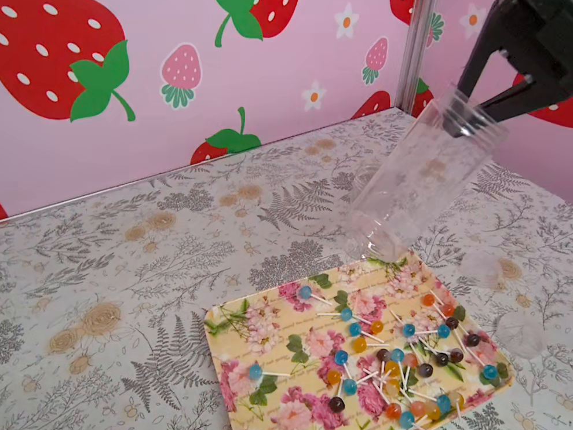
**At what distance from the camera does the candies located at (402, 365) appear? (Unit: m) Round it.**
About 0.40 m.

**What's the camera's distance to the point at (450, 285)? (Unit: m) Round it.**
I'd say 0.49 m.

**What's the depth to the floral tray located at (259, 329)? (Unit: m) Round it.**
Close to 0.44 m.

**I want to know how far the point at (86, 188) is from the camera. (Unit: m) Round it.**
The camera is 0.65 m from the point at (86, 188).

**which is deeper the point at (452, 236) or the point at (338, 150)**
I think the point at (338, 150).

